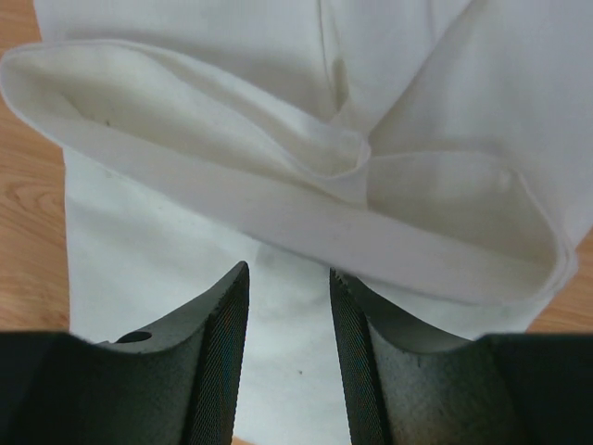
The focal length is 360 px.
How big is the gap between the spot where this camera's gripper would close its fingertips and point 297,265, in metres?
0.006

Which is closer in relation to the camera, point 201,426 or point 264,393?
point 201,426

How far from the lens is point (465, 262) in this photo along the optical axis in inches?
4.67

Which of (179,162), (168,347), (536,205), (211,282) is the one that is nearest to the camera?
(168,347)

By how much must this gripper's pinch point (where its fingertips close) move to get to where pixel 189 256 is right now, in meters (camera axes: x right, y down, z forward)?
(-0.047, -0.004, 0.020)

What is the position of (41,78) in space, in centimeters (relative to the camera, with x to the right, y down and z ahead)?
(-9.5, -5.4, 13.5)

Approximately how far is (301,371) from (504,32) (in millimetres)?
157

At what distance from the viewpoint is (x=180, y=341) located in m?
0.066

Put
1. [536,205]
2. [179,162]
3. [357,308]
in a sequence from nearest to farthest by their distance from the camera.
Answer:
1. [357,308]
2. [536,205]
3. [179,162]

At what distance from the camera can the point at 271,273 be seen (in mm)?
159

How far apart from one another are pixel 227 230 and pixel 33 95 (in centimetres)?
9.0

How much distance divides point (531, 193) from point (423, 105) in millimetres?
46

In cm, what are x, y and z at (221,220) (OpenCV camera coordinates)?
(-2.7, 0.0, 13.9)

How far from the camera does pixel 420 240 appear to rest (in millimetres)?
122

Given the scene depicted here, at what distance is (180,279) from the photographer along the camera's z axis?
0.577 ft

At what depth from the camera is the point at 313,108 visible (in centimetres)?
12.4

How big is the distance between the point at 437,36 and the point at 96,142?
5.00 inches

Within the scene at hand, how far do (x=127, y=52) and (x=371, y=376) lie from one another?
0.415 feet

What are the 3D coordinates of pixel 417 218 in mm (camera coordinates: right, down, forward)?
(45, -1, 130)

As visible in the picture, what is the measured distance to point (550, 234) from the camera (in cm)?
12.0

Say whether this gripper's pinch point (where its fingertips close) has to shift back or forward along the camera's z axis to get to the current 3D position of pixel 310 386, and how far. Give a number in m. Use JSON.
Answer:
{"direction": "forward", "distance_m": 0.026}

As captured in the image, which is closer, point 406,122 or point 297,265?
point 406,122

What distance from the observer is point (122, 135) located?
5.63 inches

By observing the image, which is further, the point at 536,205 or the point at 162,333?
the point at 536,205

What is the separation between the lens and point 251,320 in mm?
172

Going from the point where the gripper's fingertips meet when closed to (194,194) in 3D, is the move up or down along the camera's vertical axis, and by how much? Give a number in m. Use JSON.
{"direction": "up", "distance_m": 0.031}
